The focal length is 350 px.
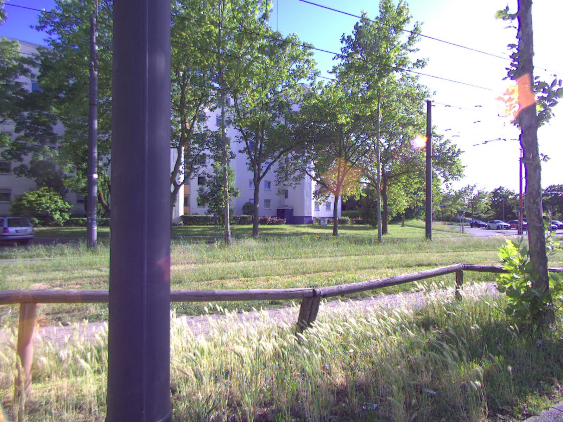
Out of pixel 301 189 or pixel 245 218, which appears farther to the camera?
pixel 301 189

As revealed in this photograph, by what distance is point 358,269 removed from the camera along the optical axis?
8.78 m

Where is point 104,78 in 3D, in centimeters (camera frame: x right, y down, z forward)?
(-94, -68, 184)

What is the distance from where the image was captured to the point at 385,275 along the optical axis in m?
7.74

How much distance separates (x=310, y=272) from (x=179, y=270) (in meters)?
3.03

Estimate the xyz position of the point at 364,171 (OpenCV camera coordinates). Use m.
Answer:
(8.85, -4.04, 37.23)

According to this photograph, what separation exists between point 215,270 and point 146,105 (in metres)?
6.66

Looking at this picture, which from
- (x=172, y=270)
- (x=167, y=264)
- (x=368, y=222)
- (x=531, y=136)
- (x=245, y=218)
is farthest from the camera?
(x=368, y=222)

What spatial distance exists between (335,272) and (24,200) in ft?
111

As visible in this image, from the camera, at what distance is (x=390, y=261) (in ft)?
34.2

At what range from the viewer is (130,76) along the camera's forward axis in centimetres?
182

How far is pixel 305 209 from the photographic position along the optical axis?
171ft

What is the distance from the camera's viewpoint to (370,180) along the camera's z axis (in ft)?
132

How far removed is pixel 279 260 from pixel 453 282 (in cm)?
501

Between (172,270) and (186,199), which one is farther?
(186,199)

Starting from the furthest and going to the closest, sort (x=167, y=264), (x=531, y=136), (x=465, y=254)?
(x=465, y=254), (x=167, y=264), (x=531, y=136)

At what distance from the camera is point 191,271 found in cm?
804

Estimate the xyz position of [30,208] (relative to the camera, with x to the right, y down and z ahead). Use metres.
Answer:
(-23.32, -0.25, 31.88)

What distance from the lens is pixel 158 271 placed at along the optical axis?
7.79 metres

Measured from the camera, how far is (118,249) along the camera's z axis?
10851 millimetres

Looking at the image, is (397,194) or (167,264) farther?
(397,194)

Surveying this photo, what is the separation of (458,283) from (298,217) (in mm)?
44153

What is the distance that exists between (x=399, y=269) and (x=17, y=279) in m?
8.47
